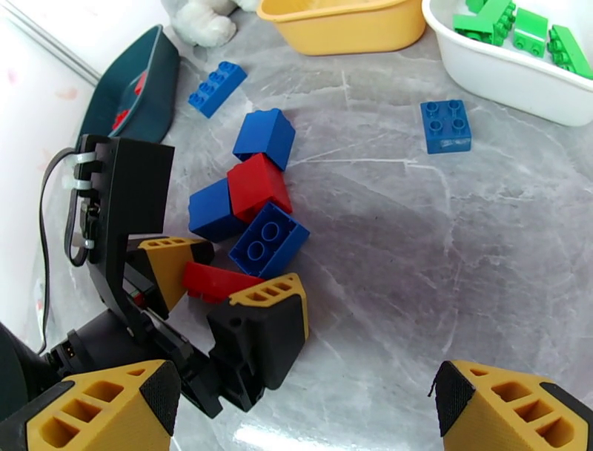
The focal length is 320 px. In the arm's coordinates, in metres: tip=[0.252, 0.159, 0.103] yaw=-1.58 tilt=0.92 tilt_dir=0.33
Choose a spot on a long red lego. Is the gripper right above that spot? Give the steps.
Long red lego: at (216, 282)
Going straight down, the gripper lands at: (372, 362)
Gap right in the picture ≈ -0.094 m
Gap up in the picture ≈ 0.052 m
Picture right, in the arm's axes = (cos(yaw), sin(yaw)) = (cos(-1.58), sin(-1.58)) = (-0.009, -1.000)
Picture up, in the arm's axes = (-sin(yaw), cos(yaw)) = (1.000, -0.009)
Move = gap right * picture right + gap up * picture up = -0.094 * (-0.009, -1.000) + 0.052 * (1.000, -0.009) = (0.053, 0.094) m
Goal = tip + move = (0.252, 0.159) + (0.053, 0.094) = (0.305, 0.253) m
Length of the move = sqrt(0.053^2 + 0.094^2) = 0.108 m
Lined up (within 0.02 m)? 0.108 >= 0.02, so no
